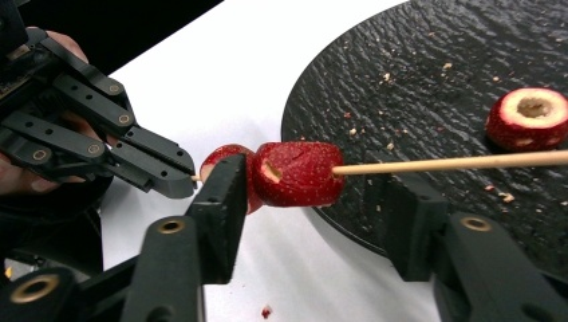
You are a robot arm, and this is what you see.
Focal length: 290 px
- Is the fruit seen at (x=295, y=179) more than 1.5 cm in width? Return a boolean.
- true
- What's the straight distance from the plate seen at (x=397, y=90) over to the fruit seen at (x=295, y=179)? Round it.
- 13 cm
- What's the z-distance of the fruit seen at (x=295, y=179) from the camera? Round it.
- 9 cm
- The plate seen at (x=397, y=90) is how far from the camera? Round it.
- 19 cm
